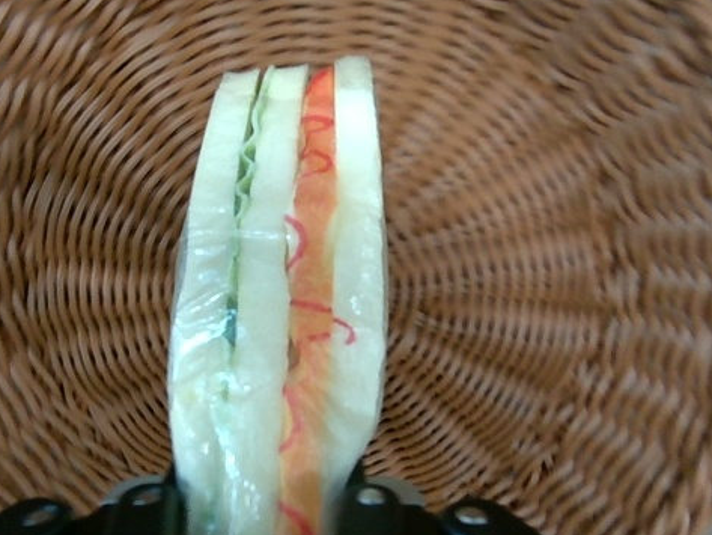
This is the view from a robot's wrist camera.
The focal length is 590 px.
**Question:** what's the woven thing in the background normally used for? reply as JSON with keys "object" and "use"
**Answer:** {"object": "wicker basket", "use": "holding or carrying items"}

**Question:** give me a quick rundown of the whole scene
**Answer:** A plastic-wrapped sandwich, or a model of one, is between the black gripper fingers at the bottom of the view. It has pale bread layers with a thin green filling on one side and an orange filling with red squiggles on the other. Behind it, brown woven wicker fills the rest of the frame.

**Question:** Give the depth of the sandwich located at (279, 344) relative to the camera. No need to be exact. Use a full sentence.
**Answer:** Along the camera's viewing axis, the sandwich located at (279, 344) is 130 mm out.

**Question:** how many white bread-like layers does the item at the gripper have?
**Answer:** Three white layers

